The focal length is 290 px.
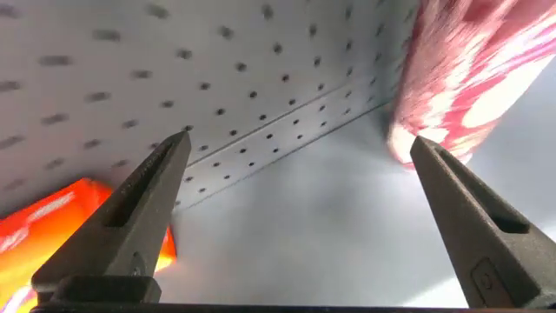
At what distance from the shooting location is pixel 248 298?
8.40 inches

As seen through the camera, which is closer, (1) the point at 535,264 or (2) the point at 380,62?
(1) the point at 535,264

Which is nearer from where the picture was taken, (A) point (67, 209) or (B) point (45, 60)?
(B) point (45, 60)

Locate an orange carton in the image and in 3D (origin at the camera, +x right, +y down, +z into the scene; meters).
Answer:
(52, 226), at (-0.134, 0.040, 0.166)

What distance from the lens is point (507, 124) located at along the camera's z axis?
0.239m

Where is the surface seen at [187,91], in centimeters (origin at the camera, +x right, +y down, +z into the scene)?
(-5.5, -4.1, 17.0)

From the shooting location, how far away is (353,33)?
192 mm

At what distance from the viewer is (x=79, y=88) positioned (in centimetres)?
14.0

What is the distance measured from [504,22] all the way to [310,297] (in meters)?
0.193

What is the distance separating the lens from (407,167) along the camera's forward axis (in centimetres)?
23.9

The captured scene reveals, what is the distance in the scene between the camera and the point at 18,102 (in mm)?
131

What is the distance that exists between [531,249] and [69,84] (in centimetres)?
18.8

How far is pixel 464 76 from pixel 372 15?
8.0 centimetres

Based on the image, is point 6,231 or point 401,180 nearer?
point 6,231

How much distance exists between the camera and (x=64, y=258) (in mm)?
69

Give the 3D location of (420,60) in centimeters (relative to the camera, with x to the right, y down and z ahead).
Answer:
(7.7, -5.4, 15.3)

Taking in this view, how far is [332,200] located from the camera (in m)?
0.238

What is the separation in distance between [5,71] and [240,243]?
17.9 centimetres
